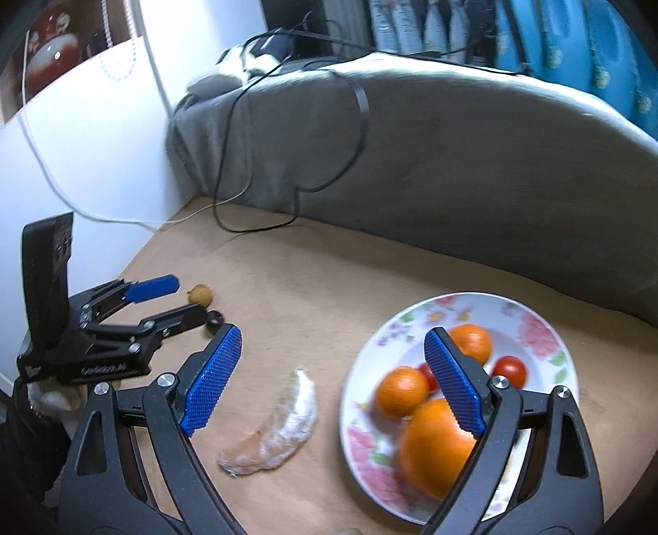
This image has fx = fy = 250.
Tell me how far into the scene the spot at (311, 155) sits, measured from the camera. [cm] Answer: 26.2
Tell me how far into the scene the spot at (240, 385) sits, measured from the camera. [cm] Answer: 19.6
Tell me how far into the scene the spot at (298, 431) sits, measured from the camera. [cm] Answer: 14.8
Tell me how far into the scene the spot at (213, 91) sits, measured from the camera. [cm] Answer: 29.3
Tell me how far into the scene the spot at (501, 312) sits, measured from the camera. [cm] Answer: 16.9
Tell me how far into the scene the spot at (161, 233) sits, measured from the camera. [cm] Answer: 41.0
